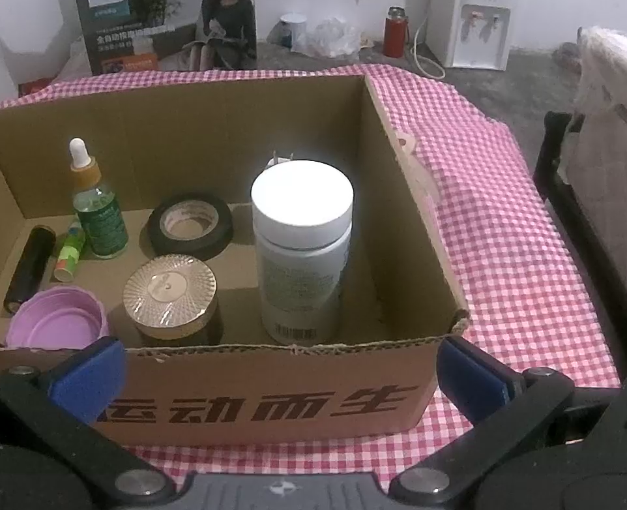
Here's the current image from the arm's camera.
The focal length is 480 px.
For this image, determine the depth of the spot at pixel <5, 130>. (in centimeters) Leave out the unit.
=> 31.3
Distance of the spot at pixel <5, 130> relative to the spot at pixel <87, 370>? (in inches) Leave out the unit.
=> 12.3
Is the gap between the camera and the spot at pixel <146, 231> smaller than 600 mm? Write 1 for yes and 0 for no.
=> 1
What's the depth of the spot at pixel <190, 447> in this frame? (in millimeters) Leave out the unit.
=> 251
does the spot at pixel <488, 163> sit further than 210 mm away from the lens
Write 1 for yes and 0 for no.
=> 1
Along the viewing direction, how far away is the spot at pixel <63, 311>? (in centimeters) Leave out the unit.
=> 29.8
